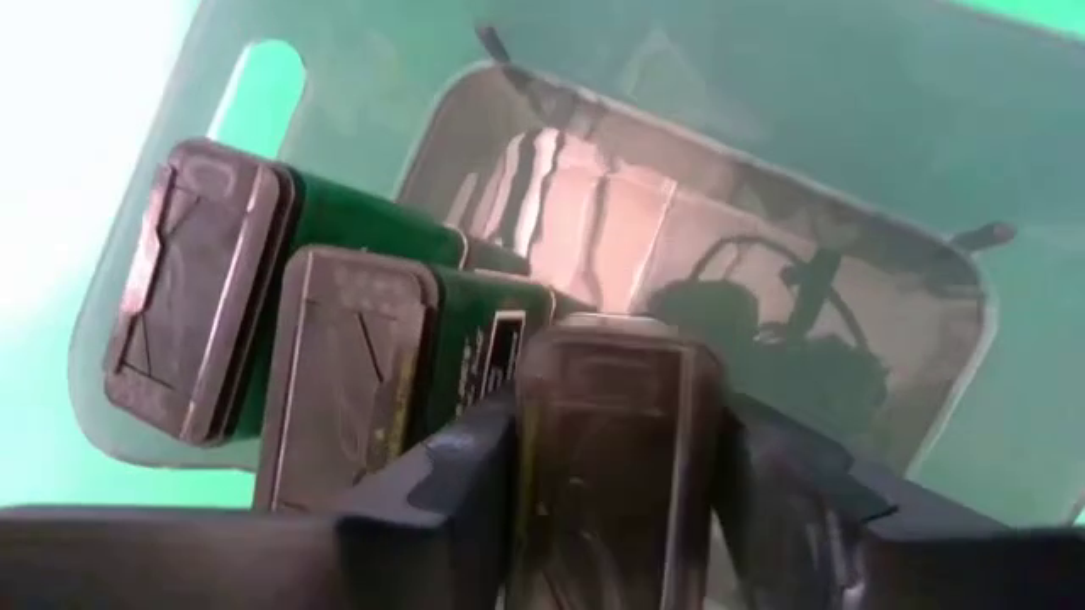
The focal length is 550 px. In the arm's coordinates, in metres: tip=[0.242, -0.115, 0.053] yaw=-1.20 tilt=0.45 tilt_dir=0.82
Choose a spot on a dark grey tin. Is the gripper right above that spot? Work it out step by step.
Dark grey tin: pixel (614, 382)
Going straight down, the gripper lands at: (597, 406)
Offset right in the picture ≈ 0.006 m
Offset up in the picture ≈ 0.006 m
Picture right, in the arm's axes = (cos(yaw), sin(yaw)) = (cos(-1.20), sin(-1.20)) = (0.362, -0.932)
Picture up, in the arm's axes = (-sin(yaw), cos(yaw)) = (0.932, 0.362)
Move = offset right · picture right + offset up · picture up = 0.006 · (0.362, -0.932) + 0.006 · (0.932, 0.362) = (0.008, -0.003) m
New position = tip + move = (0.242, -0.115) + (0.008, -0.003) = (0.250, -0.118) m
Distance to move = √(0.008² + (-0.003)²) = 0.009 m
Lined up (within 0.02 m)? 0.009 < 0.02, so yes
